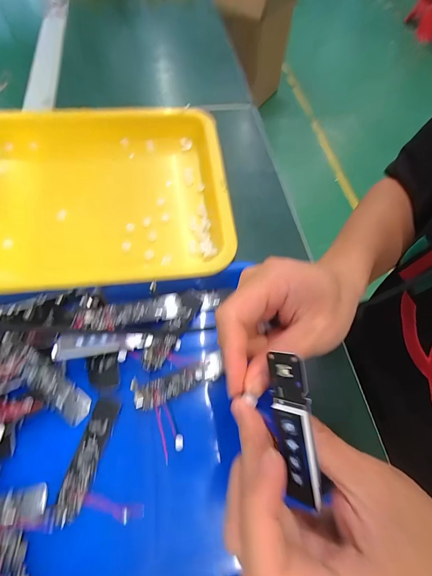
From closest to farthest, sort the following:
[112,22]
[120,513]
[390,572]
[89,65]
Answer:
[390,572] < [120,513] < [112,22] < [89,65]

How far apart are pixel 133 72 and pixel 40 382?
1141 mm

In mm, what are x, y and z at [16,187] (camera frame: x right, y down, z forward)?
(-226, -113, 349)

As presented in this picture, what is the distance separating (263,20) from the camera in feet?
5.219

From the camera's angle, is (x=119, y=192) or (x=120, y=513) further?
(x=119, y=192)

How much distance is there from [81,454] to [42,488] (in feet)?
0.105

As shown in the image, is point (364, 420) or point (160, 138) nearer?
point (364, 420)

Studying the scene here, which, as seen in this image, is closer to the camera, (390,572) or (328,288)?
(390,572)

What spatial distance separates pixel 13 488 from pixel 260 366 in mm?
196

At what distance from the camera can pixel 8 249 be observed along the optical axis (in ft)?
1.034

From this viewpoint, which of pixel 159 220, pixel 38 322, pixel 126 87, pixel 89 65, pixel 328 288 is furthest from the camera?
pixel 126 87

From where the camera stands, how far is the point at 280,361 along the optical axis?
0.136 m

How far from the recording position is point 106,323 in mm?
265

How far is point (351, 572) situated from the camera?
0.331 ft

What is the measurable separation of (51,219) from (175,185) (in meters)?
0.144

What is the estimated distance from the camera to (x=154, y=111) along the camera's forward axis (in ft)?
1.300

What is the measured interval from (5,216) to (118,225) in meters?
0.122

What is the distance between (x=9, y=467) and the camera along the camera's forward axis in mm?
214

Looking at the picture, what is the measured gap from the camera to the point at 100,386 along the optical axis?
242 millimetres

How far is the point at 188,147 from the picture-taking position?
1.328ft

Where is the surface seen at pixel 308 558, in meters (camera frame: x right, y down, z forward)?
(0.034, 0.098, 0.105)

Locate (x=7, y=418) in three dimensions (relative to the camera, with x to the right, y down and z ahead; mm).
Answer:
(-150, 95, 219)

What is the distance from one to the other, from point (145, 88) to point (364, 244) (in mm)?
1176
